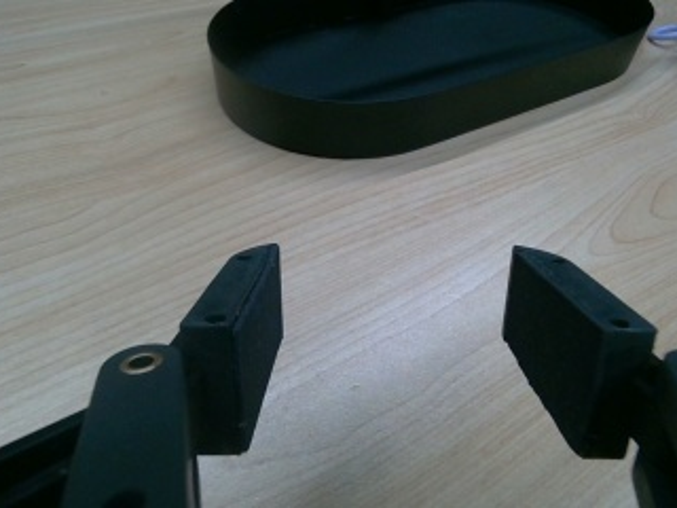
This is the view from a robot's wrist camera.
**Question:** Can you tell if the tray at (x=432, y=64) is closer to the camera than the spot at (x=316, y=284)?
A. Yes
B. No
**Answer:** B.

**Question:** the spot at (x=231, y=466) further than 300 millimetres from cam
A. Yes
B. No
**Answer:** B.

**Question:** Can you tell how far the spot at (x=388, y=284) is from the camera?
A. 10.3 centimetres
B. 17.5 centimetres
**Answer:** B.

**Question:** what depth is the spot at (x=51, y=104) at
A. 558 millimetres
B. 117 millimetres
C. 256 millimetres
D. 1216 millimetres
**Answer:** C.

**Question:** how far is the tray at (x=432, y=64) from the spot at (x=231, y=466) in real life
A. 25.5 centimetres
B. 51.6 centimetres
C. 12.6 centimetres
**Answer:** A.

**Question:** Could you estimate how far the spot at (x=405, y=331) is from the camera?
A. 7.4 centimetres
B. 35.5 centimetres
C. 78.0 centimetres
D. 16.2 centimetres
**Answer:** D.

